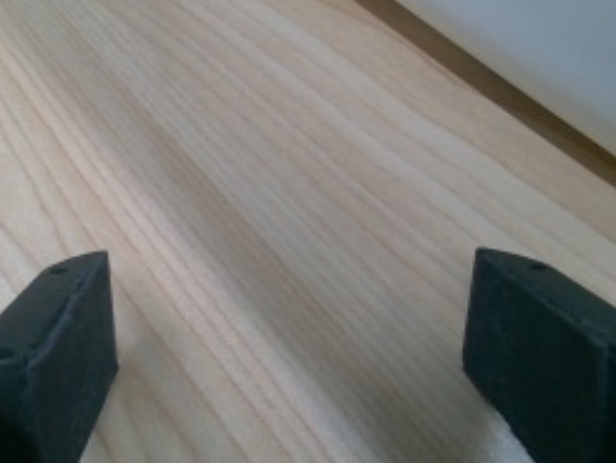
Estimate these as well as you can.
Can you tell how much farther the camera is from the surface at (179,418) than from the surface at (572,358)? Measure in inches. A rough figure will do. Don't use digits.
One inch
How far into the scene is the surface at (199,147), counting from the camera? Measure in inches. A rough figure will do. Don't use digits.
Five inches
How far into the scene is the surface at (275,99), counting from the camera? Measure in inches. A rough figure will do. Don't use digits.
Six inches
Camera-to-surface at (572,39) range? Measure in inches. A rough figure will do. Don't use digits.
Five inches
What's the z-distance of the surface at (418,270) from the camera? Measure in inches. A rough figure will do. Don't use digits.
Five inches
